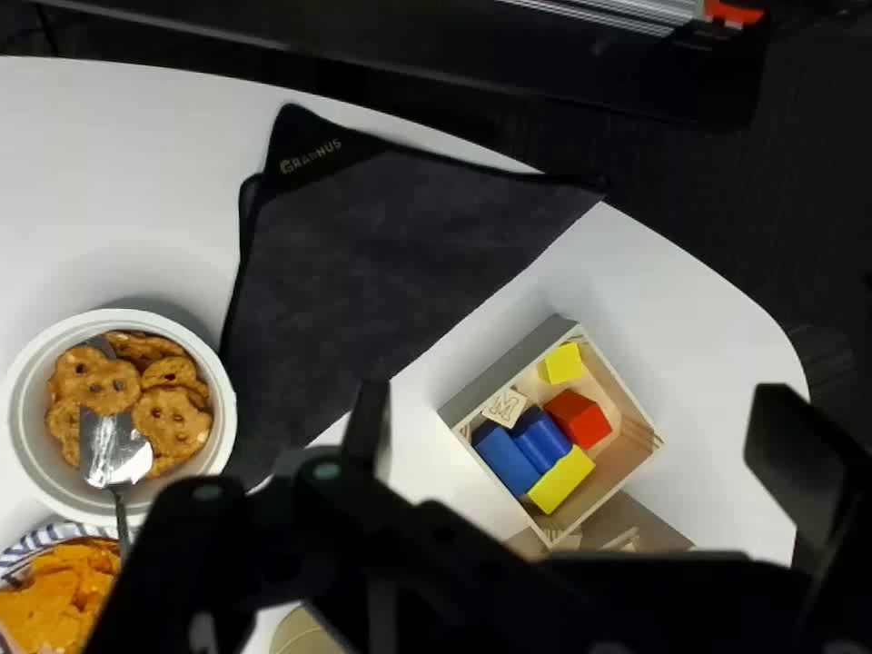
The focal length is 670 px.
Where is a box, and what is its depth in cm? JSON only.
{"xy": [619, 452], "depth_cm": 58.0}
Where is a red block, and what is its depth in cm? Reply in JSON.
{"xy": [575, 411], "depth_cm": 54.0}
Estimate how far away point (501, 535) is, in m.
0.59
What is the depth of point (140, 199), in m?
0.51
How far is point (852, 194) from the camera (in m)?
1.52
